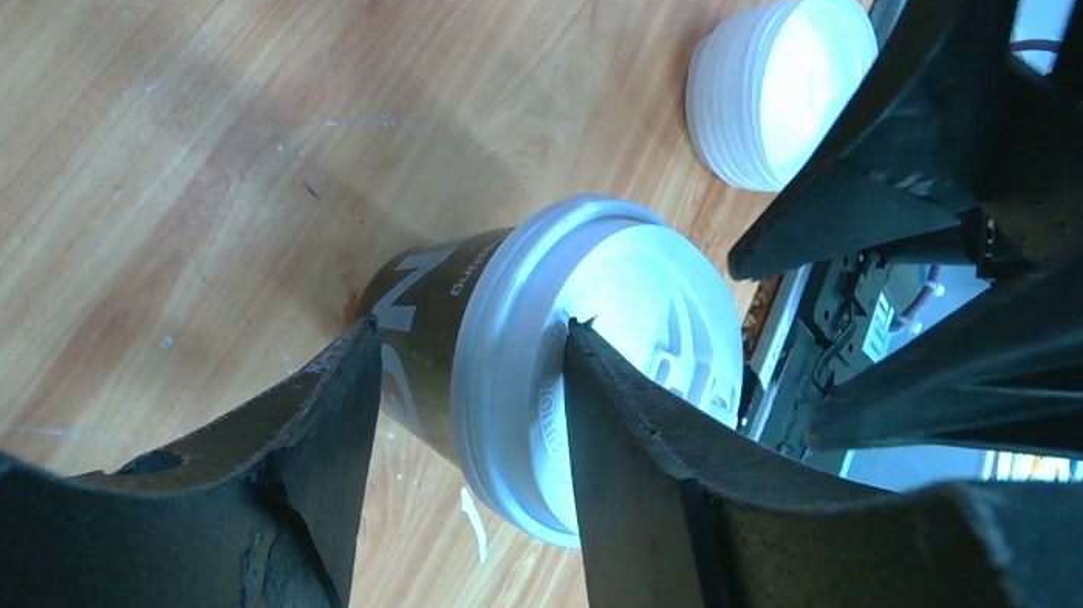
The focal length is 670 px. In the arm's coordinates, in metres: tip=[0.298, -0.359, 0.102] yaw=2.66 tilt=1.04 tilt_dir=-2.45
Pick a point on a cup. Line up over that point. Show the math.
Cup: at (472, 299)
Where the gripper would land: (471, 333)
Error right in the image: about 0.003 m
Error up in the image: about 0.007 m
Image right, in the arm's axes = (cos(yaw), sin(yaw)) = (cos(2.66), sin(2.66)) = (-0.886, 0.463)
Image up, in the arm's axes = (-sin(yaw), cos(yaw)) = (-0.463, -0.886)
Move = error right * image right + error up * image up = 0.003 * (-0.886, 0.463) + 0.007 * (-0.463, -0.886) = (-0.006, -0.005) m
Goal = tip + move = (0.298, -0.359) + (-0.006, -0.005) = (0.292, -0.364) m
Length of the move = sqrt((-0.006)^2 + (-0.005)^2) = 0.008 m
Lined up before the move (within 0.02 m)? 0.008 < 0.02, so yes
